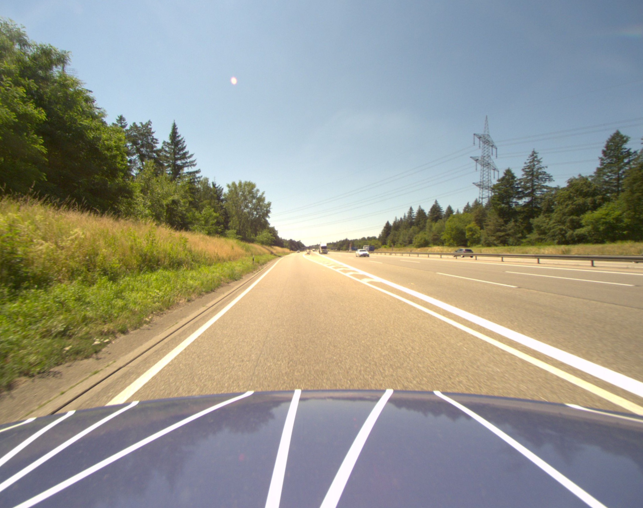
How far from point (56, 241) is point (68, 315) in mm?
3393

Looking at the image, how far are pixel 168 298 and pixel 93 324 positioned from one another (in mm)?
2824

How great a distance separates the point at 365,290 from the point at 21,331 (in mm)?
9279

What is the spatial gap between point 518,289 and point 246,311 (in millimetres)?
9487

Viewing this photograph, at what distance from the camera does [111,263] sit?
737cm

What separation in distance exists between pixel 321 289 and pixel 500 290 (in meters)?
6.52

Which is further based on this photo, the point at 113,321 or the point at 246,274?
the point at 246,274

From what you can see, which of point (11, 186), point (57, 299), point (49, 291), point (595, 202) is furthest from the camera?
point (595, 202)

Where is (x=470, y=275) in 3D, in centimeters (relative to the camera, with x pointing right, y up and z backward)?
(778, -115, -1513)

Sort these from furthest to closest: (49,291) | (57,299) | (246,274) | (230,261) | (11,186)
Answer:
(230,261), (246,274), (11,186), (49,291), (57,299)

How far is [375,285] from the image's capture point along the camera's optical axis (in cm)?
1213

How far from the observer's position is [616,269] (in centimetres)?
1687

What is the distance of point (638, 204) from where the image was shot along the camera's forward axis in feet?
183

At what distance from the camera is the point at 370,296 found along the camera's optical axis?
9307mm

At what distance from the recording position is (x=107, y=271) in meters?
6.91

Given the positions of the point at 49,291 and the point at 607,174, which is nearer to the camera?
the point at 49,291

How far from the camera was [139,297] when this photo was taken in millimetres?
6805

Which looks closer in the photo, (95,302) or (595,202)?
(95,302)

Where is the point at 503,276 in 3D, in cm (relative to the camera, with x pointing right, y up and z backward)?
(894, -113, -1440)

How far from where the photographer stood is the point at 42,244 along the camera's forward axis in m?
5.64

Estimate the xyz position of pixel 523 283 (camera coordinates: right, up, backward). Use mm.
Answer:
(8049, -1201, -11733)

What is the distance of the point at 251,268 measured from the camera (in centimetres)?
2128

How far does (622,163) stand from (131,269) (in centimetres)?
9153
